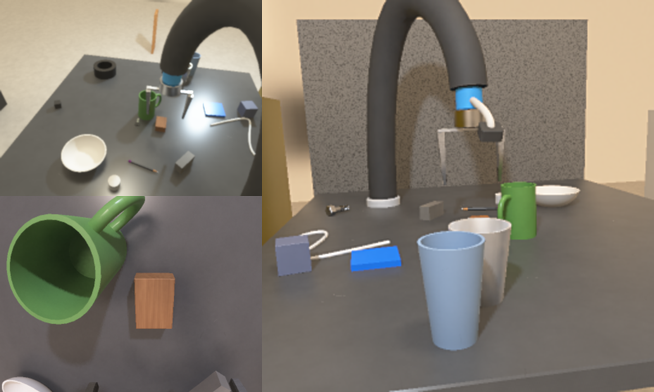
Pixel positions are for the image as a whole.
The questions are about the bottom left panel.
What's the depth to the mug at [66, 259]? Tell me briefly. Estimated at 7.1 in.
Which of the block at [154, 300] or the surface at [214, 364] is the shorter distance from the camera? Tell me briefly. The block at [154, 300] is in front.
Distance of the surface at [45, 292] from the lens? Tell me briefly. Maybe 5.1 in.
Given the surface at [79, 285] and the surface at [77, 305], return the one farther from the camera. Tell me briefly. The surface at [79, 285] is more distant.
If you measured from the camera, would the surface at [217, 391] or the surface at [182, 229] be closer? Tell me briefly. The closer one is the surface at [182, 229].
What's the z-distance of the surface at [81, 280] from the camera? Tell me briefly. The surface at [81, 280] sits about 7.1 in away.
